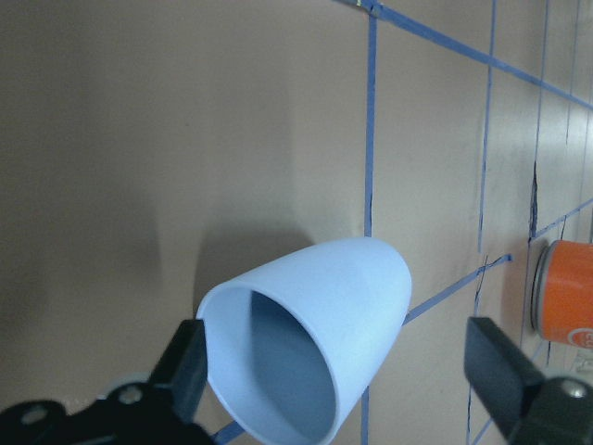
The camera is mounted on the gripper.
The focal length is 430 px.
Question: How far away does the spot at (139, 33) sit from the point where this was shot? Roughly is fine.
Answer: Roughly 172mm

Question: In terms of depth, which comes first from the camera: the spot at (61, 260) or the spot at (40, 410)?
Answer: The spot at (40, 410)

Question: the depth at the spot at (342, 333)? Roughly is fine.
Answer: Roughly 173mm

Question: What's the distance between the spot at (61, 260) and the spot at (403, 247)? Roughly is fine.
Answer: Roughly 265mm

Question: Give the 3D distance separating the spot at (139, 33) and the spot at (40, 410). Roughly is fine.
Answer: Roughly 140mm

